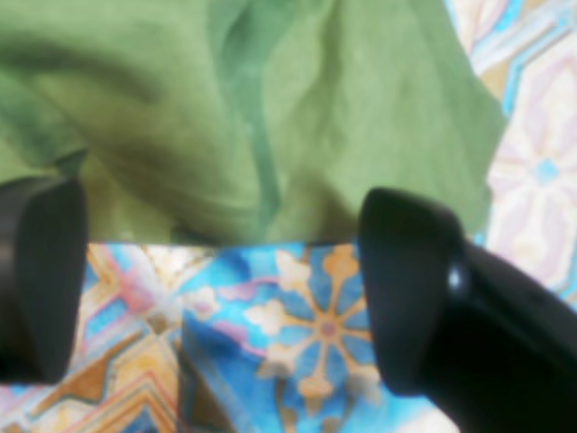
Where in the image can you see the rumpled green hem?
[86, 73]

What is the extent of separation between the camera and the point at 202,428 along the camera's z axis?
0.18 meters

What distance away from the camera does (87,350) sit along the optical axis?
0.583ft

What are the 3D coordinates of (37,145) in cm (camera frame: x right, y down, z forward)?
(-7.3, -2.1, 13.6)

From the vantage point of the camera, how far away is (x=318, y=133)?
17.5cm

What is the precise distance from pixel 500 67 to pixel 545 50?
0.048 ft

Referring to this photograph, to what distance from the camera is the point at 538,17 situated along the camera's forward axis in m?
0.18

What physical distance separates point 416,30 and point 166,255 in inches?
4.53

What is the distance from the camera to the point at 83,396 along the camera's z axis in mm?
178

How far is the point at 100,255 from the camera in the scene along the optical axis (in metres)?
0.18

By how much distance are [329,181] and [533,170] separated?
0.221 feet

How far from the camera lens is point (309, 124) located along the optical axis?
0.17 metres

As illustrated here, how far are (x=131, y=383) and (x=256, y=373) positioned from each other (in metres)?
0.05

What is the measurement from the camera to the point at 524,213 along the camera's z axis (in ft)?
0.59

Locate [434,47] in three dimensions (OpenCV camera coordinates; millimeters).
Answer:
(47, -56, 176)
